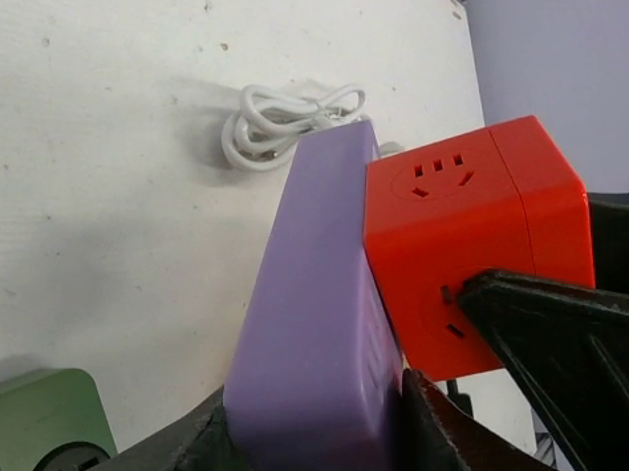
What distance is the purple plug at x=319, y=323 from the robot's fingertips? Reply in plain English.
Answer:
The purple plug at x=319, y=323 is located 31 mm from the end effector's fingertips.
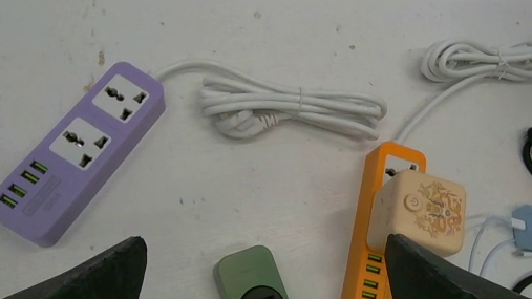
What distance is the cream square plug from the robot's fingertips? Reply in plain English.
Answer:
The cream square plug is located 185 mm from the end effector's fingertips.
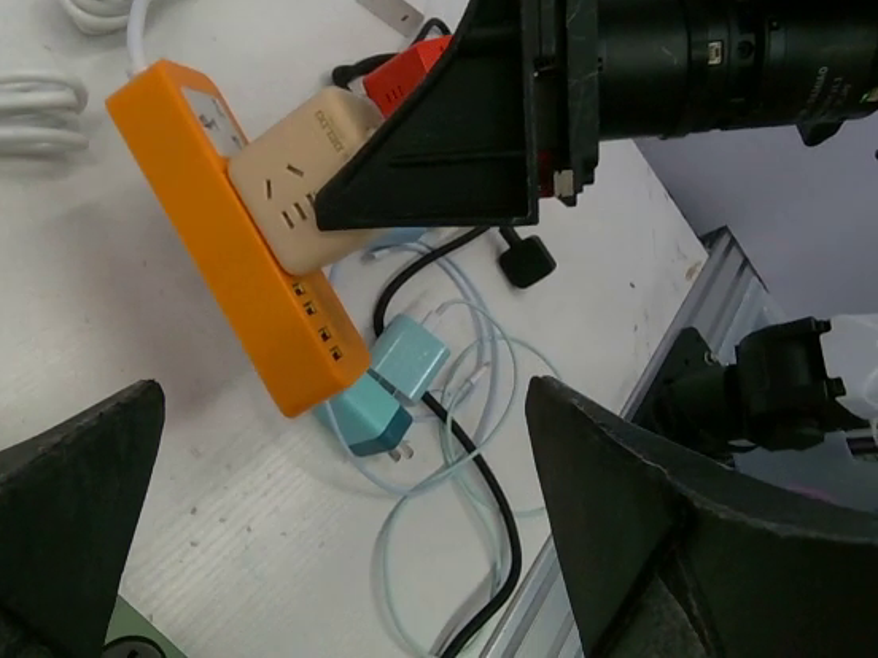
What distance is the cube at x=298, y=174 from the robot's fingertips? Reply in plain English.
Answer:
The cube at x=298, y=174 is located 113 mm from the end effector's fingertips.
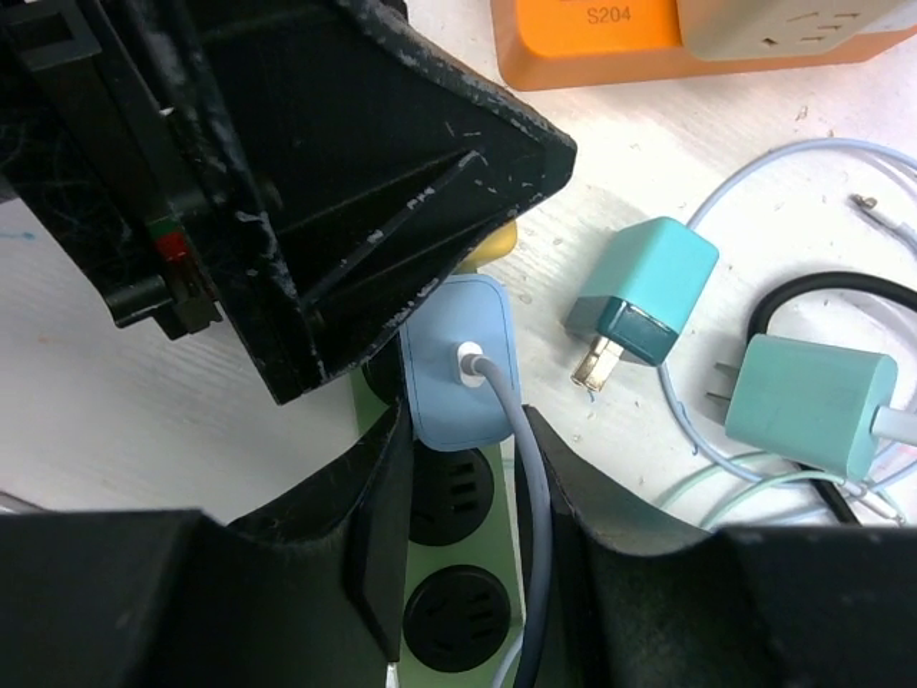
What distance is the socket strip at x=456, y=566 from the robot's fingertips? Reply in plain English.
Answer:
The socket strip at x=456, y=566 is located 65 mm from the end effector's fingertips.
